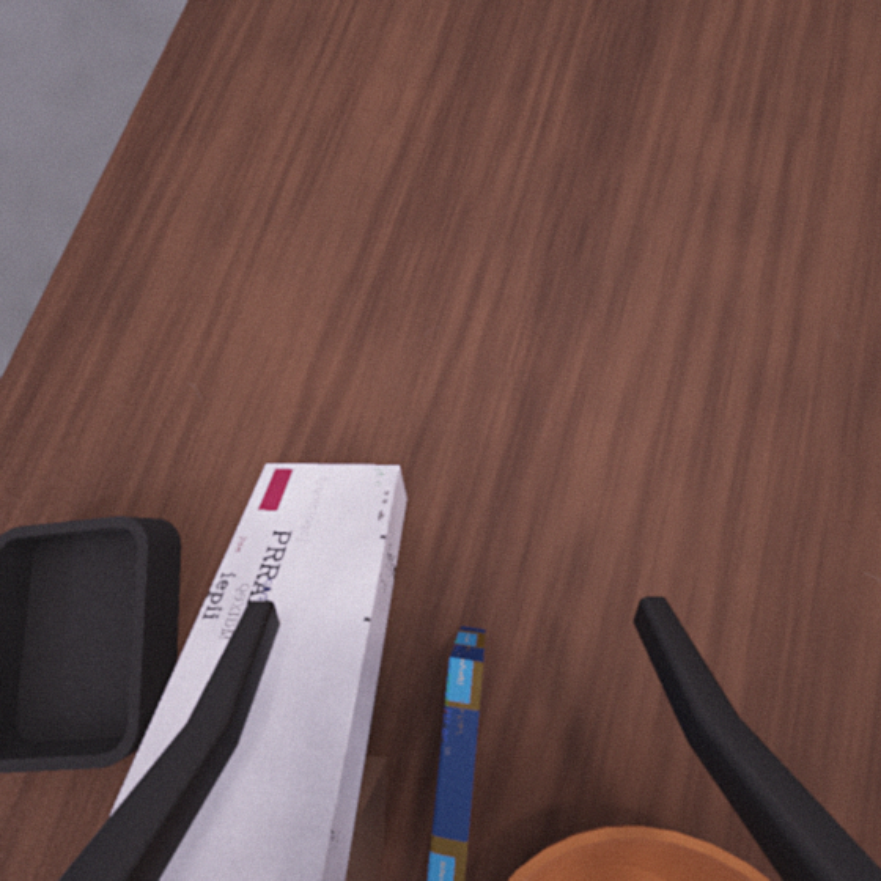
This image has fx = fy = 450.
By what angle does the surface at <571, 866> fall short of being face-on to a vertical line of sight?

approx. 39°

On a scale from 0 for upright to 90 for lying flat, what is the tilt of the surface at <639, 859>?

approx. 53°

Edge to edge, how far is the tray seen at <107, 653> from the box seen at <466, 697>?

approx. 12.0cm

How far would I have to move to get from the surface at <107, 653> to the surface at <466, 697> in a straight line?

approx. 16.8cm

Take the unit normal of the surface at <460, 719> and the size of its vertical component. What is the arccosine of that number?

approx. 0°

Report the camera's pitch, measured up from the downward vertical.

approx. 14°

